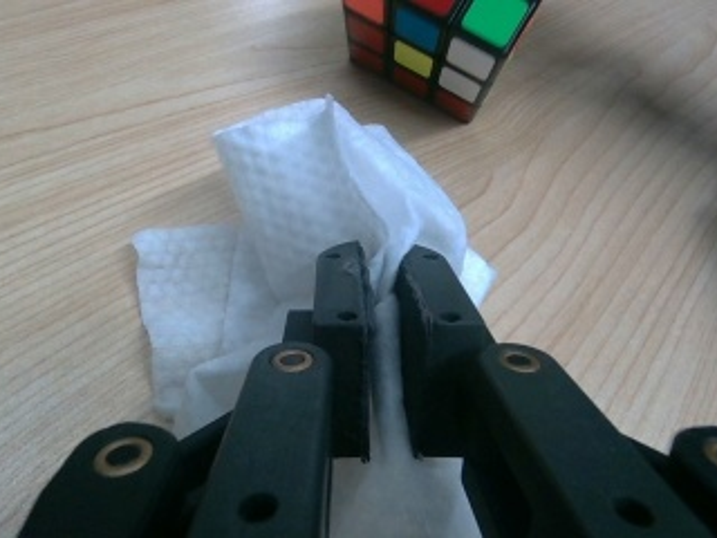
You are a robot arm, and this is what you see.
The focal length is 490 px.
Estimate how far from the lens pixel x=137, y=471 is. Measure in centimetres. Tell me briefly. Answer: Close to 5.2 centimetres.
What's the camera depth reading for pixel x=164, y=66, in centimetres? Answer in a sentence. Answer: That's 16.2 centimetres.
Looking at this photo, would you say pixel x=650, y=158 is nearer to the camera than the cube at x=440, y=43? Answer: no
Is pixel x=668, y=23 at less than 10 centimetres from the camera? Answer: no
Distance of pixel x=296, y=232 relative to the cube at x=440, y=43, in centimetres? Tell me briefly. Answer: Somewhere around 9.6 centimetres.
